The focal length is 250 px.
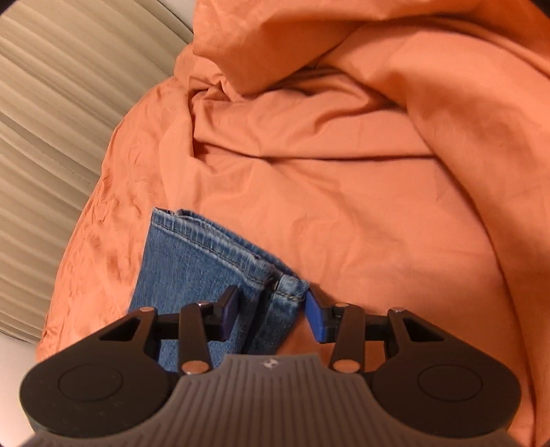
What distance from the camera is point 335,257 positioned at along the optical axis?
0.14 m

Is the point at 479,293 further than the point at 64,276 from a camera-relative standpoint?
No

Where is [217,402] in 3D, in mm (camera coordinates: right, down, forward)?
(-12, 36, 45)

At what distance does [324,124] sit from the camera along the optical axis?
0.19 m

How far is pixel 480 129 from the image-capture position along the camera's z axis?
8.1 centimetres

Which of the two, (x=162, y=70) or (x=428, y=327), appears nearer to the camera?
(x=428, y=327)

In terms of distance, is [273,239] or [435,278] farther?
[273,239]

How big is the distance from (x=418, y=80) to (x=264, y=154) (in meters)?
0.14

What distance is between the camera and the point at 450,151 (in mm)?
106

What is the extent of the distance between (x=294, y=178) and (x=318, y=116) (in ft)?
0.19

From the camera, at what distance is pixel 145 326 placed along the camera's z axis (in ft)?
0.24

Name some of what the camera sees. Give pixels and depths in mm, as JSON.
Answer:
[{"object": "leg cuffs", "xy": [220, 251], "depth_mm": 161}]

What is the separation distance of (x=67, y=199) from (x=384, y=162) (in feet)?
5.62

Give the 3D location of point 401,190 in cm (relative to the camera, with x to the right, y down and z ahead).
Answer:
(7.5, -2.5, 13.6)

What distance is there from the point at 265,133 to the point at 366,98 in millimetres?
96

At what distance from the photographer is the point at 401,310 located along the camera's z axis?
84mm

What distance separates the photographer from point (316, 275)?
0.475 ft

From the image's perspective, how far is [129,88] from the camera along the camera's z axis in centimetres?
126.1
